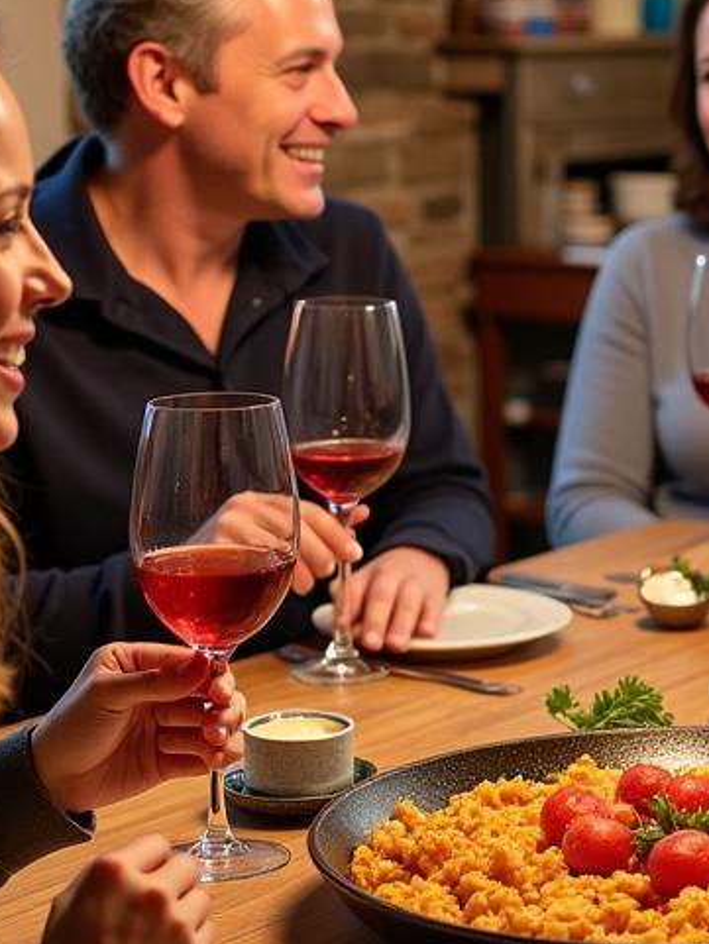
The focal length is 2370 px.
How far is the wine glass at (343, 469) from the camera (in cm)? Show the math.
Edges: (346, 297), (346, 682)
True span across the view ≈ 33.2 cm
Span in the image = 682 - 297 = 385 px
Depth = focal length * true span / span in the image = 2370 * 33.2 / 385 = 204.4 cm
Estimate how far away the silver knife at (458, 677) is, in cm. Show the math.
Edges: (381, 663), (517, 693)
True span across the view ≈ 12.1 cm
Span in the image = sqrt((517 - 381)^2 + (693 - 663)^2) = 139 px
Depth = focal length * true span / span in the image = 2370 * 12.1 / 139 = 206.3 cm
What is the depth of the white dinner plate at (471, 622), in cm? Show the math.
Edges: (391, 649), (566, 630)
True span across the view ≈ 16.4 cm
Span in the image = sqrt((566 - 391)^2 + (649 - 630)^2) = 176 px
Depth = focal length * true span / span in the image = 2370 * 16.4 / 176 = 220.8 cm
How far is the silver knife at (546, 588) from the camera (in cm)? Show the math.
Edges: (490, 579), (616, 600)
True span across the view ≈ 12.9 cm
Span in the image = sqrt((616 - 490)^2 + (600 - 579)^2) = 128 px
Depth = focal length * true span / span in the image = 2370 * 12.9 / 128 = 238.9 cm
